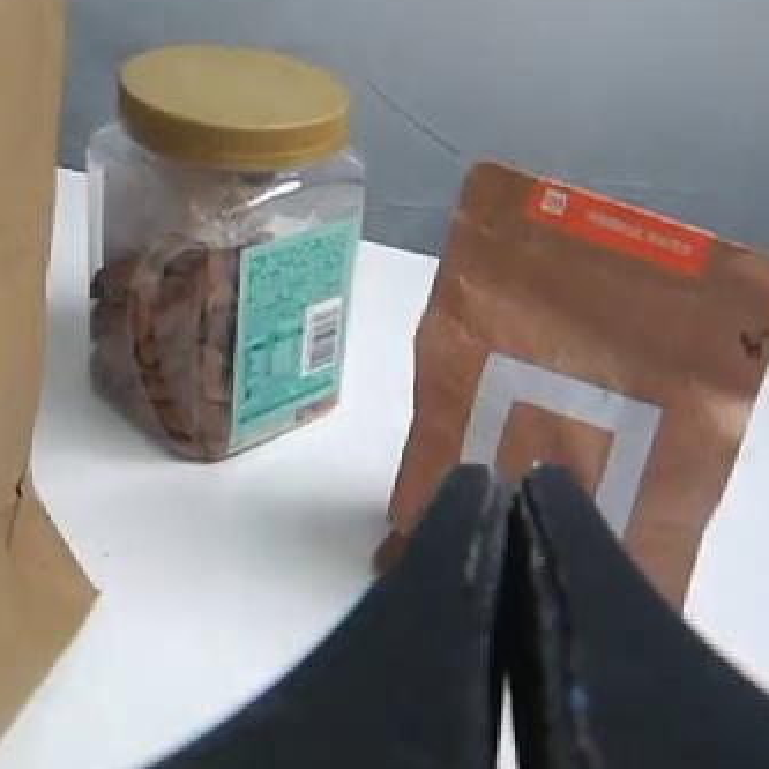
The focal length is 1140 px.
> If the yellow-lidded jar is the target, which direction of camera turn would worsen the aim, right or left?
right
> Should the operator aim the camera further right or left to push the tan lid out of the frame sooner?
right
